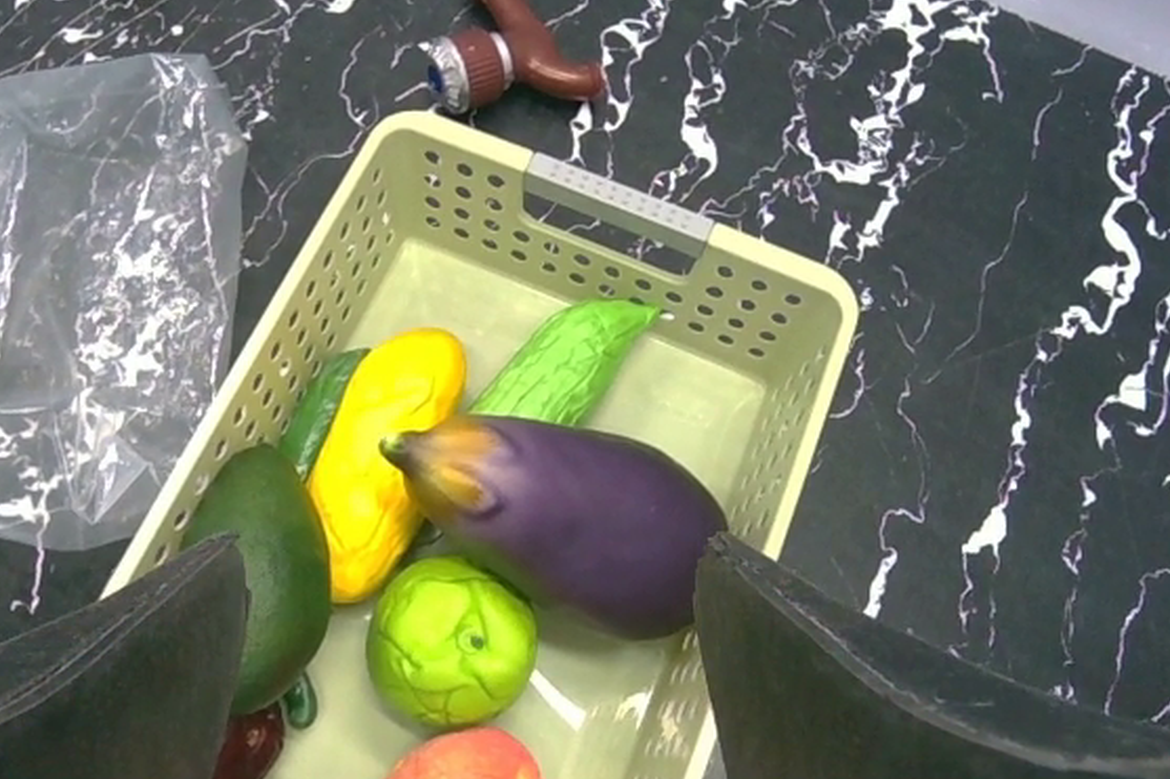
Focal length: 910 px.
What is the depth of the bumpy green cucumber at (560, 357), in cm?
39.4
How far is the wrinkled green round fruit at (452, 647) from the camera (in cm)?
33.0
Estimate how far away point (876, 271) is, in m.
0.457
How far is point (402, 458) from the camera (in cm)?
30.8
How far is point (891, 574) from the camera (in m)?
0.406
